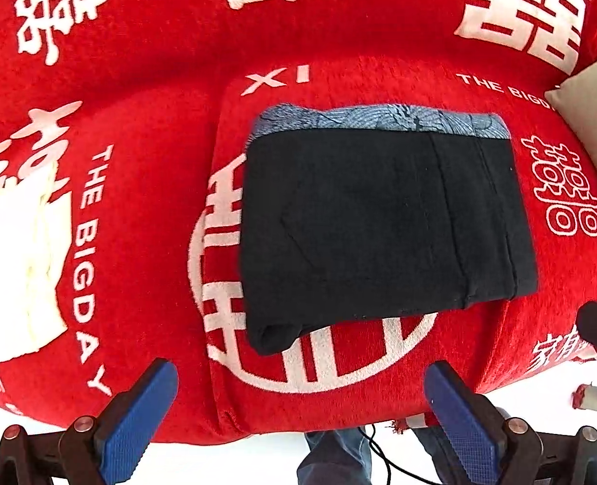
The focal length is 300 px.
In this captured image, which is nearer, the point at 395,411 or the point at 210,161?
the point at 395,411

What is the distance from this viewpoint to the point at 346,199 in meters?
0.23

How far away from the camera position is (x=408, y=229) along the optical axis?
0.750 feet

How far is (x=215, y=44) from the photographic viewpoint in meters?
0.36

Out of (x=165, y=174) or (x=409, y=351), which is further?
(x=165, y=174)

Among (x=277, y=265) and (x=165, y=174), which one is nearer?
(x=277, y=265)

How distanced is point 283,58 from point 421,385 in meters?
0.49

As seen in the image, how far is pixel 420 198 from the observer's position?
23.5 centimetres

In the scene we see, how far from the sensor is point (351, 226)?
228mm

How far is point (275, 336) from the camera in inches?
8.53

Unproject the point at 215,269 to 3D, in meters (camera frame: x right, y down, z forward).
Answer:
(-0.088, 0.028, 0.304)

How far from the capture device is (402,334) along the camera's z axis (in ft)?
0.86

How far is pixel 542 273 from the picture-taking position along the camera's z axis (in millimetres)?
273

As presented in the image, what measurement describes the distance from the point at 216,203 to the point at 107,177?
16.8 centimetres

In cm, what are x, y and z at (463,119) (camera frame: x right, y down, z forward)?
(16.1, -12.6, 24.3)

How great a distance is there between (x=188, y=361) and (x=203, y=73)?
16.43 inches

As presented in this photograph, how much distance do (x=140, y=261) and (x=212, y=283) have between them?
0.297 ft

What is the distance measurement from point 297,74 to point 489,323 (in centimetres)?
41.7

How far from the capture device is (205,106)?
409 millimetres

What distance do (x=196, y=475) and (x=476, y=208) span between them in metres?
1.01

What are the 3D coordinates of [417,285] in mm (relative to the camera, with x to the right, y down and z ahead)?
(93, 32, 218)
